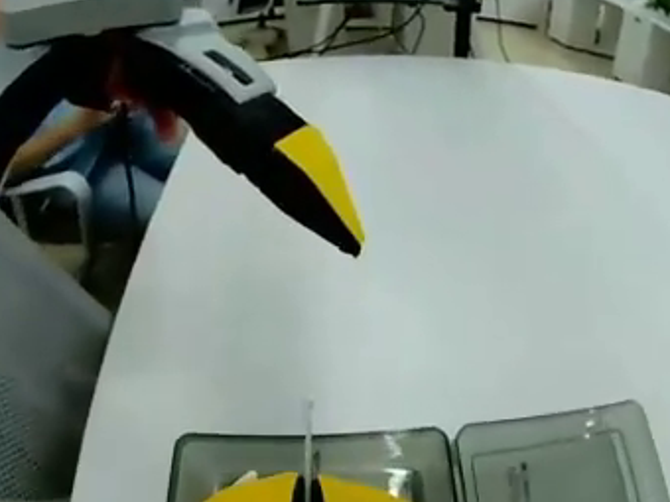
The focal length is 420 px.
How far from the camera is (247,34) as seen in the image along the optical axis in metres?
3.50

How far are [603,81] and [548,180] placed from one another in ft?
1.61

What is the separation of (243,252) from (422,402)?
6.62 inches

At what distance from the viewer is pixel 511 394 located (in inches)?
8.43

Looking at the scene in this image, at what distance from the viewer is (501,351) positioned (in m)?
0.24

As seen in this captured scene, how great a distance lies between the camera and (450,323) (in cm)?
25.3

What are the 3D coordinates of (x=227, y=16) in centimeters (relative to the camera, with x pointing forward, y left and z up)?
(348.9, 98.4, 229.5)

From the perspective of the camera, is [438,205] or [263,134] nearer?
[263,134]

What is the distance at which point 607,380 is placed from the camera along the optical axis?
0.21 meters

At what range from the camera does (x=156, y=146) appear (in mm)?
954

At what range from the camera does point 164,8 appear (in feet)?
0.46

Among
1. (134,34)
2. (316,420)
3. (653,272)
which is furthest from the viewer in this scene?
(653,272)

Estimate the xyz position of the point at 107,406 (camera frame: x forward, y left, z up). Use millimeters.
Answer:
(211, 136, -92)

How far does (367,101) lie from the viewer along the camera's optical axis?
0.50m

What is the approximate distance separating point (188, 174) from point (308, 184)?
0.29 m

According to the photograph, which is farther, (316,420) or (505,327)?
(505,327)

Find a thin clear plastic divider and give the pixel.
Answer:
(308, 436)

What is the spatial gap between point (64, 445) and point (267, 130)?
22.4 centimetres
